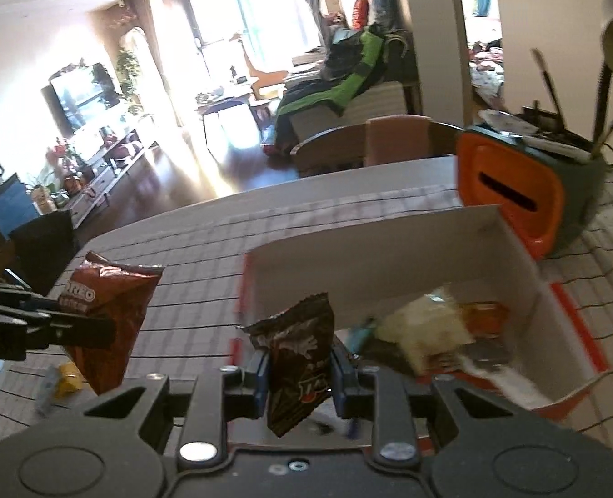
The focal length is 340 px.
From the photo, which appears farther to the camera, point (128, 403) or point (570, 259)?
point (570, 259)

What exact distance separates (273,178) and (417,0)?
1666mm

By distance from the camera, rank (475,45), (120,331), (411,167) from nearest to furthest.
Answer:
1. (120,331)
2. (411,167)
3. (475,45)

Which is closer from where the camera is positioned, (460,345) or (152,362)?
(460,345)

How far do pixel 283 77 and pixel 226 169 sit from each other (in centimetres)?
199.5

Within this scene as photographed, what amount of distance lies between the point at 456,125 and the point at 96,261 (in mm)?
2292

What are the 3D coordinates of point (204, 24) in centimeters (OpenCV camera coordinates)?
(-139.0, -318.1, 383.1)

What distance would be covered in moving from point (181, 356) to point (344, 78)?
5.835 ft

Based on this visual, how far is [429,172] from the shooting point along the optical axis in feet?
1.938

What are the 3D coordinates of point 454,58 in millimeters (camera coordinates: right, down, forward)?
(915, -1203, 1729)

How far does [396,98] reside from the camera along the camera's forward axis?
1792mm

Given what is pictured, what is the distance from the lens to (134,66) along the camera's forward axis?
361.9 cm

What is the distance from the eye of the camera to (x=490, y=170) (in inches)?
15.10

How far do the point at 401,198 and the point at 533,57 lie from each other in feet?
2.340

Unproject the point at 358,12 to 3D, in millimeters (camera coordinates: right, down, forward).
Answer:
(470, -2136, 2471)

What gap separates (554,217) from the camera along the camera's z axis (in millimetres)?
311

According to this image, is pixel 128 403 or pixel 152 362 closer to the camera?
pixel 128 403

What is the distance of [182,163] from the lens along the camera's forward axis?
3.476m

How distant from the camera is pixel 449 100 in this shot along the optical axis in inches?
74.64

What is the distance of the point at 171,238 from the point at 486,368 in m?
0.576

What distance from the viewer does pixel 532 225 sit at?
0.347 meters

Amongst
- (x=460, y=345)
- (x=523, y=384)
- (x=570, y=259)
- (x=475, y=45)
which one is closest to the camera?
(x=523, y=384)

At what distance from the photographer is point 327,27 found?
3834 millimetres
